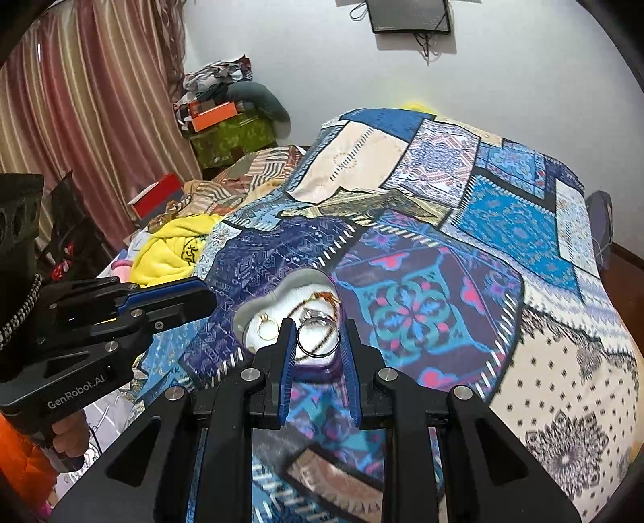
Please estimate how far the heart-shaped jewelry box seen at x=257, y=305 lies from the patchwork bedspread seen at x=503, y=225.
The distance is about 16.8 inches.
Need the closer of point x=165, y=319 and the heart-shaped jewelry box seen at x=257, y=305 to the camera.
Point x=165, y=319 sits closer.
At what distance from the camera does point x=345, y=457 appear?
5.6 inches.
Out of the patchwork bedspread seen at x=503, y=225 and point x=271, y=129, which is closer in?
The patchwork bedspread seen at x=503, y=225 is closer.
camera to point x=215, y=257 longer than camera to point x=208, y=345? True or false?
true
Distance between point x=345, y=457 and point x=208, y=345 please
Somewhere around 6.9 inches.
